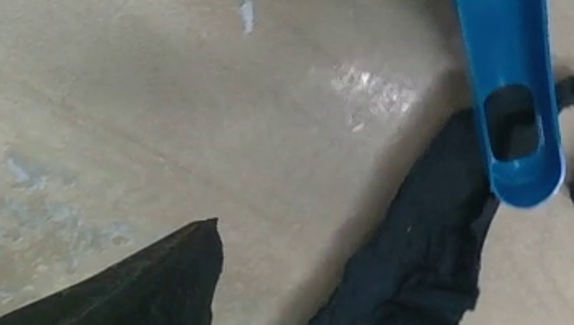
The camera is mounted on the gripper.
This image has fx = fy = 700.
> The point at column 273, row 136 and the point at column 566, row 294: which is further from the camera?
The point at column 566, row 294.
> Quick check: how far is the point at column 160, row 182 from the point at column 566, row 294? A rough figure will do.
Roughly 0.13 m.
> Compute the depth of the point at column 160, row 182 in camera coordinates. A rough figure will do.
Roughly 0.19 m.
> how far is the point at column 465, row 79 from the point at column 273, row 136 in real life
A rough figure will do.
Roughly 0.05 m.
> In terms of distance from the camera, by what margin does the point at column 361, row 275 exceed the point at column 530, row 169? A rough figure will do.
Roughly 0.04 m.
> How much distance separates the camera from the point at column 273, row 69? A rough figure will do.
Roughly 0.18 m.
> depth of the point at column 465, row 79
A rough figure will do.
Roughly 0.18 m.
